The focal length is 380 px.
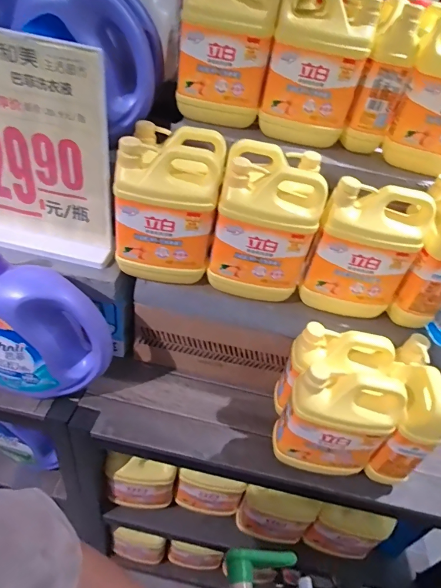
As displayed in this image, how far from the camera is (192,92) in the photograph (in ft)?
2.04

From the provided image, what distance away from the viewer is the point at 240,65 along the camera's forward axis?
23.11 inches

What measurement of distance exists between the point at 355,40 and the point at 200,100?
0.26m

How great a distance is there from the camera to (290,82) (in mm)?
575

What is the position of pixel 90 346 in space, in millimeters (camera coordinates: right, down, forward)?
(-214, 84, 641)

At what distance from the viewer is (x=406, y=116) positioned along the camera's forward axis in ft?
1.90

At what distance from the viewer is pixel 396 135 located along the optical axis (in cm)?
59.8

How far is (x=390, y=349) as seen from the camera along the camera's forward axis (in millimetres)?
585

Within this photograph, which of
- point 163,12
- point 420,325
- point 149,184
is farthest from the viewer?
point 163,12

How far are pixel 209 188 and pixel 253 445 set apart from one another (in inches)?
17.24

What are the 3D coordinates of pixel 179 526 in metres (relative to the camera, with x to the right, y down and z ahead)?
(-0.096, 0.546, 0.960)

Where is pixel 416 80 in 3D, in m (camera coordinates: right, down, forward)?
(0.303, -0.331, 0.554)

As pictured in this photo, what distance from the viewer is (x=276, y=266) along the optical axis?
58.0 cm

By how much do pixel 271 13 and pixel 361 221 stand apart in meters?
0.34

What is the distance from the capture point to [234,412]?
2.367ft

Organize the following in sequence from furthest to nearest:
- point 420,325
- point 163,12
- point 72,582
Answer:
point 163,12
point 420,325
point 72,582

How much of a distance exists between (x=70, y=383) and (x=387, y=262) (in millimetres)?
537

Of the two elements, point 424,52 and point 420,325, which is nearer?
point 424,52

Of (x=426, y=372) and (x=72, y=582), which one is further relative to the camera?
(x=426, y=372)

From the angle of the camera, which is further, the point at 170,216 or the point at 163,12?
the point at 163,12

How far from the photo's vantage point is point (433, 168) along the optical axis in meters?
0.64

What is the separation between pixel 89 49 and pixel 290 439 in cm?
60.9

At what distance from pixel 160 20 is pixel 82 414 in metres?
0.75
